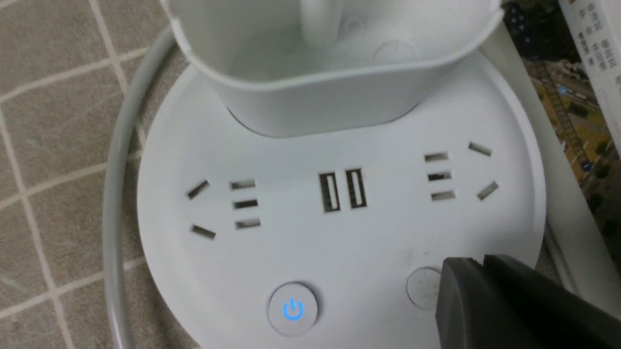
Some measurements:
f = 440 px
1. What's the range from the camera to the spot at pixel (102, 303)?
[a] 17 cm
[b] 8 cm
a
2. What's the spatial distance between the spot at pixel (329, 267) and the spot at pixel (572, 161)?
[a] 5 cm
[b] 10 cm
b
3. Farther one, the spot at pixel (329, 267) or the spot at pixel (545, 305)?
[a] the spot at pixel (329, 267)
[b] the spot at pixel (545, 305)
a
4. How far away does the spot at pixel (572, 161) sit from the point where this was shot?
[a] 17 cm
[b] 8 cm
a
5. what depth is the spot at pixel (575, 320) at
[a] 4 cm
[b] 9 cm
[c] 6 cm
b
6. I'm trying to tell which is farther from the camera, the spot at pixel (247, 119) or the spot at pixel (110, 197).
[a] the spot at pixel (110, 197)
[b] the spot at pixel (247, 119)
a
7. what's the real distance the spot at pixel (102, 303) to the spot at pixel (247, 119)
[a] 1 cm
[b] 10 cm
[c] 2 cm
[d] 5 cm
b
